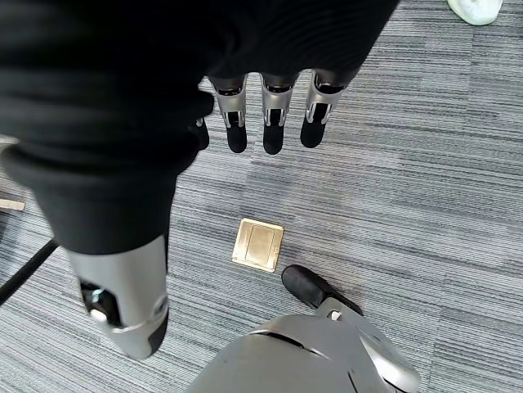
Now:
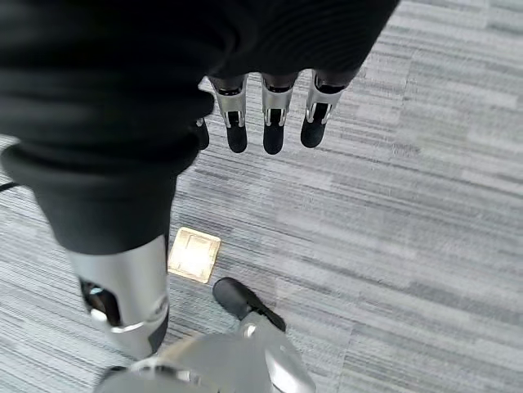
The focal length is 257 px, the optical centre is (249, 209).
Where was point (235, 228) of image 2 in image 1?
[297, 216]
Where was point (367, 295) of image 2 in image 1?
[453, 277]
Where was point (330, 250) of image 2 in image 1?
[405, 231]
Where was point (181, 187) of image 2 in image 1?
[237, 180]
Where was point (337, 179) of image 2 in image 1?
[406, 156]
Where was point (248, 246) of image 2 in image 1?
[313, 233]
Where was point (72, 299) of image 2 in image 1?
hidden
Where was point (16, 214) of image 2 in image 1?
hidden
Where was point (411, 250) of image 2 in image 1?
[501, 224]
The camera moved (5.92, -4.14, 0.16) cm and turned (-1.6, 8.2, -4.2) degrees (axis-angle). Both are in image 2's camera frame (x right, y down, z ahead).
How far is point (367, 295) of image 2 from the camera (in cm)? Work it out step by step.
Match in image 1: (453, 277)
Lens distortion: small
With the camera's turn undone = (453, 277) rotated by (1.6, -8.2, 4.2) degrees = (393, 276)
Parallax in x = 393 - 367 = 26 px
Pixels from centre = 393 - 249 = 144 px
Depth = (focal length * move right - pixels from centre * move ahead) / parallax = (257 * 5.92 - 144 * 0.16) / 26 = (1521.44 - 23.04) / 26 = 1498.4 / 26 = 57.6 cm
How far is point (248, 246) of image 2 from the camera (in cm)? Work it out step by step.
Match in image 1: (313, 233)
Lens distortion: small
With the camera's turn undone = (313, 233) rotated by (1.6, -8.2, 4.2) degrees = (273, 228)
Parallax in x = 273 - 248 = 25 px
Pixels from centre = 273 - 249 = 24 px
Depth = (focal length * move right - pixels from centre * move ahead) / parallax = (257 * 5.92 - 24 * 0.16) / 25 = (1521.44 - 3.84) / 25 = 1517.6 / 25 = 60.7 cm
